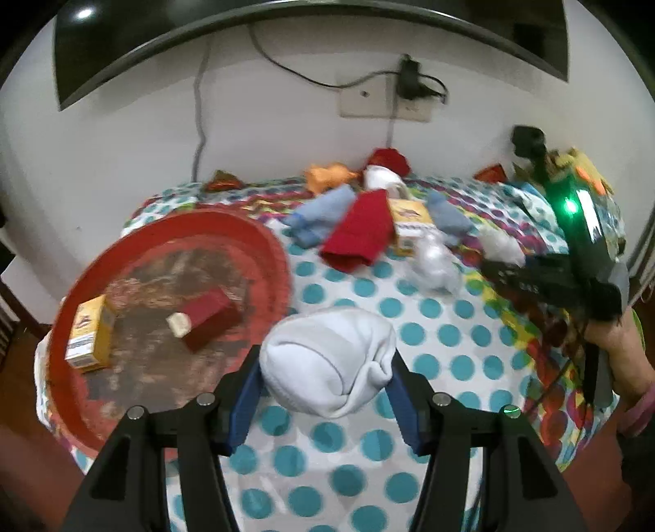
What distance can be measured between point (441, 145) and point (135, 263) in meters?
0.57

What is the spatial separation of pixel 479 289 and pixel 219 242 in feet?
1.07

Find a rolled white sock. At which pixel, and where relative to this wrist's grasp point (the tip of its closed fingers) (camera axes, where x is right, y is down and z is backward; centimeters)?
[328,360], offset (0.2, -0.6, 4.0)

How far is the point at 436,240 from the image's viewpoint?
23.6 centimetres

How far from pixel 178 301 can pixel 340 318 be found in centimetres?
21.9

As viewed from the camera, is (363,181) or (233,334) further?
(363,181)

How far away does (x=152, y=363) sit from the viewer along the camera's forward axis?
193 mm

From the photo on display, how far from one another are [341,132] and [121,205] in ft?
1.72

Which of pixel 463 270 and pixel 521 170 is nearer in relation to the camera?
pixel 463 270

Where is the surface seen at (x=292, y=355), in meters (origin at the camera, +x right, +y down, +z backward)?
(-0.011, 0.027, -0.089)

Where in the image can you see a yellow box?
(90, 334)

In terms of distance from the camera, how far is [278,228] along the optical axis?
0.32m

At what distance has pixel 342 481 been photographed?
0.429 ft

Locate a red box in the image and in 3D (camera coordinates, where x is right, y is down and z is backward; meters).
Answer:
(207, 321), at (-0.100, 0.034, -0.199)

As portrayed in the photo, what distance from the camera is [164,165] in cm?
39.5

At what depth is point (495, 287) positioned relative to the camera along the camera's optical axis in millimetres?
240

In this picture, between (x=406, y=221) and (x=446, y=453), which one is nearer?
(x=446, y=453)

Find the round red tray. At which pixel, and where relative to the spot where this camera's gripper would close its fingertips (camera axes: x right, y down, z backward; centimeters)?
[172,246], offset (-22.1, -8.8, -18.9)

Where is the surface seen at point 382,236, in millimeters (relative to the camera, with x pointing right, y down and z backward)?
(60, -47, -248)

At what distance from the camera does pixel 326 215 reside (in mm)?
290

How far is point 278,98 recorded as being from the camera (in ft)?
1.10
